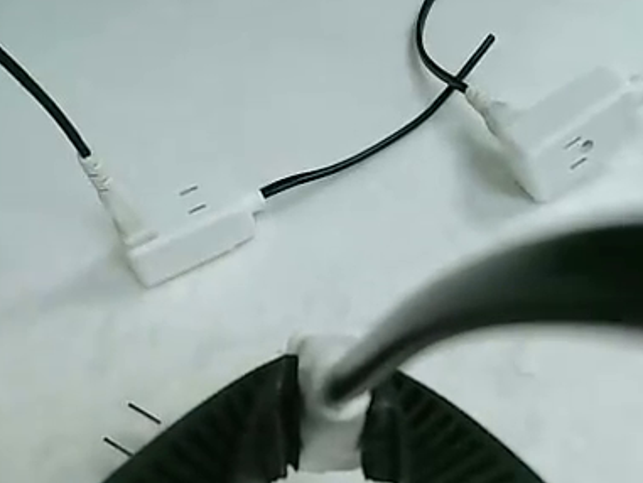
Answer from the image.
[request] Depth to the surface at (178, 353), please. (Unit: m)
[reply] About 0.269 m from the camera.
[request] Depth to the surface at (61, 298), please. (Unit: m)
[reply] About 0.296 m from the camera.
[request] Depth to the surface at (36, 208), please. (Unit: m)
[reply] About 0.334 m from the camera.
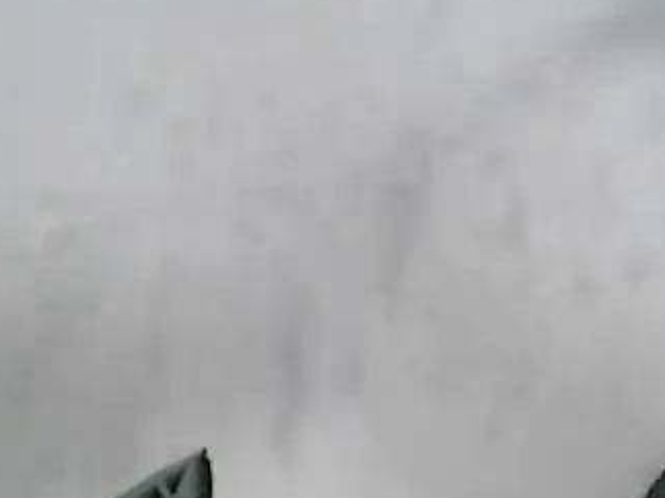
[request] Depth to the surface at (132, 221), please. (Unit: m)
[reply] About 0.199 m from the camera.
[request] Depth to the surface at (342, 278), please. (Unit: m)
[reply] About 0.196 m from the camera.
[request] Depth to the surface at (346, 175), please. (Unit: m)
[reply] About 0.200 m from the camera.
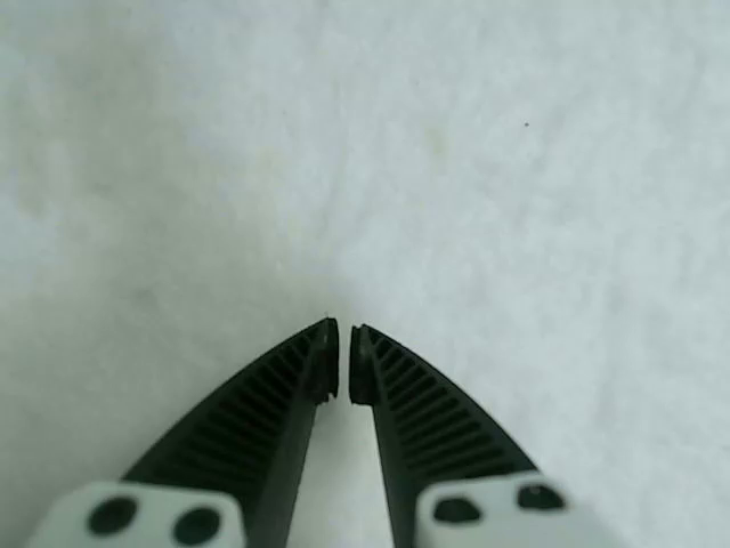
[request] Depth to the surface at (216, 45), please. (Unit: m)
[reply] About 0.143 m from the camera.
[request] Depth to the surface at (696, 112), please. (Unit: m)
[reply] About 0.138 m from the camera.
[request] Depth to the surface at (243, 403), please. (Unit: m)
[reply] About 0.101 m from the camera.
